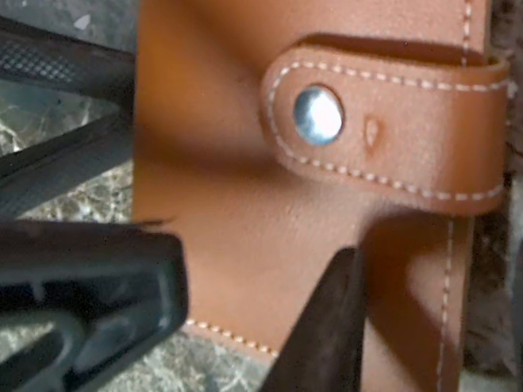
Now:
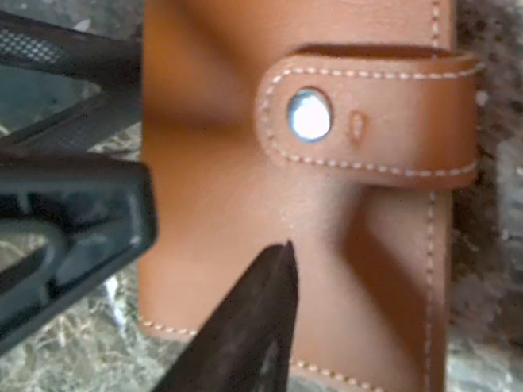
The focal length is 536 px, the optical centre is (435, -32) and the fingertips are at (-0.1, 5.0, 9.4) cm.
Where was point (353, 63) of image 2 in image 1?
[370, 63]
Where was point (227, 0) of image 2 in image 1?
out of view
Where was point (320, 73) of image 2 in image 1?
[332, 70]
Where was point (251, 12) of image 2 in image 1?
out of view
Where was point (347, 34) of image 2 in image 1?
[364, 26]
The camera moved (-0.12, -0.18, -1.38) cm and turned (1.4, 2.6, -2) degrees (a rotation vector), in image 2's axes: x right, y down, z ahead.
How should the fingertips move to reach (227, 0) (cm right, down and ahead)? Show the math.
Same point in image 1: out of view, so can't triangulate
Depth ≈ 11.3 cm
Right of the camera = (x - centre x) · depth / focal length = (227 - 435) · 11.3 / 536 = -4.4 cm
Down from the camera = (y - centre y) · depth / focal length = (0 - (-32)) · 11.3 / 536 = 0.7 cm
Offset = (right, down, depth) - fingertips = (-4.4, 0.7, 11.3) - (-0.1, 5.0, 9.4) = (-4.3, -4.3, 1.9) cm
Between the fingers? no
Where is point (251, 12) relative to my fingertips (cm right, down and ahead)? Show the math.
Same point in image 1: out of view, so can't triangulate
Depth ≈ 11.1 cm
Right of the camera = (x - centre x) · depth / focal length = (251 - 435) · 11.1 / 536 = -3.8 cm
Down from the camera = (y - centre y) · depth / focal length = (12 - (-32)) · 11.1 / 536 = 0.9 cm
Offset = (right, down, depth) - fingertips = (-3.8, 0.9, 11.1) - (-0.1, 5.0, 9.4) = (-3.7, -4.1, 1.7) cm
Between the fingers? no
